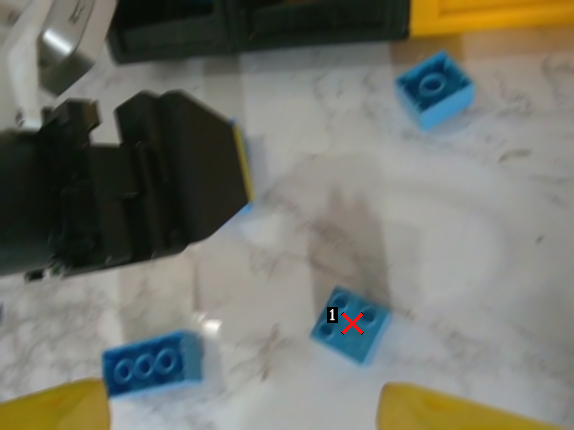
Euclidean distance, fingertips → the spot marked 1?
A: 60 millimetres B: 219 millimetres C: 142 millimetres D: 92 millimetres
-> C: 142 millimetres
